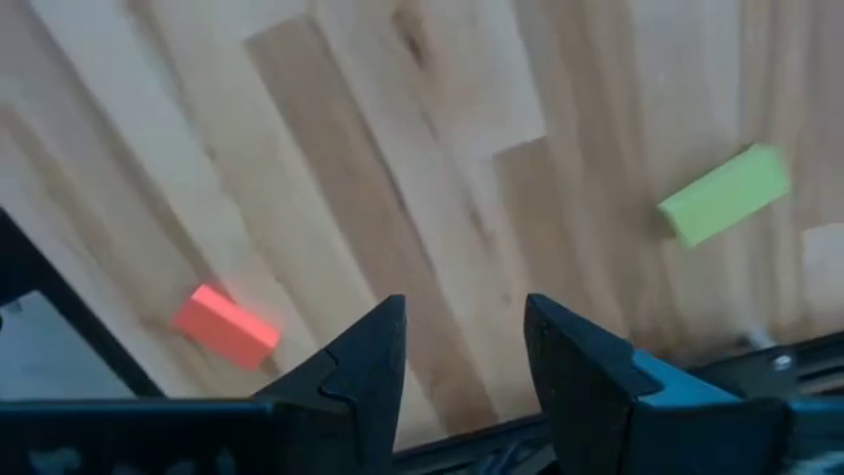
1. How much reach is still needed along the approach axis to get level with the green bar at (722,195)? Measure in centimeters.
about 13.3cm
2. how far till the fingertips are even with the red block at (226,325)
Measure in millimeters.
about 139mm
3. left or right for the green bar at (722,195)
right
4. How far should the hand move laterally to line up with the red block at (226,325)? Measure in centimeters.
14.1cm left
